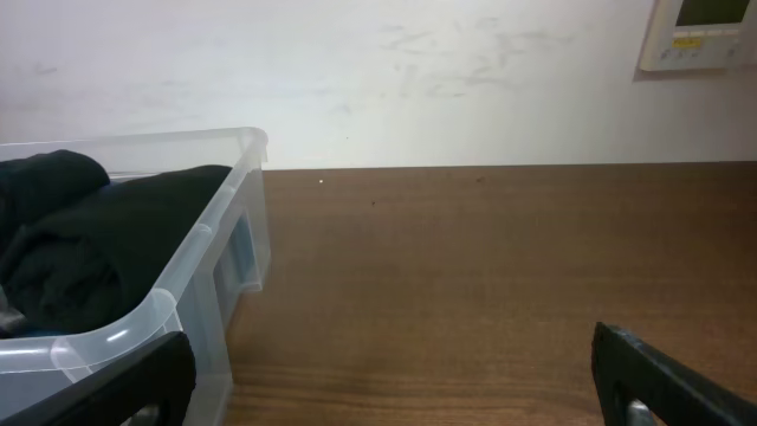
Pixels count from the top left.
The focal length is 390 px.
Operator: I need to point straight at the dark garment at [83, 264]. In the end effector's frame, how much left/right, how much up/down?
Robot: left 0.149 meters, then down 0.034 meters
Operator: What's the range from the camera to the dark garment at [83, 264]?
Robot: 0.193 meters
